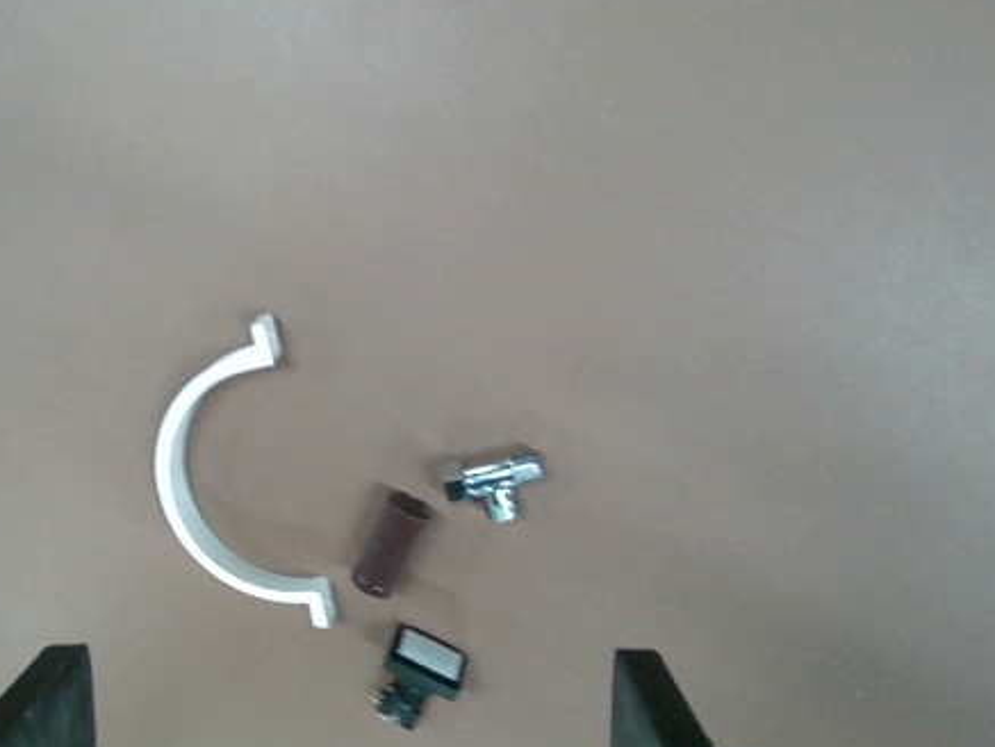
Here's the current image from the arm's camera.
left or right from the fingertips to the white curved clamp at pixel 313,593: left
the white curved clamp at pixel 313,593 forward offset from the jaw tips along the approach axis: 38.2 cm
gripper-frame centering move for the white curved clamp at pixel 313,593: 5.0 cm left / 11.5 cm down
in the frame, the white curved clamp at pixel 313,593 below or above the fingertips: above
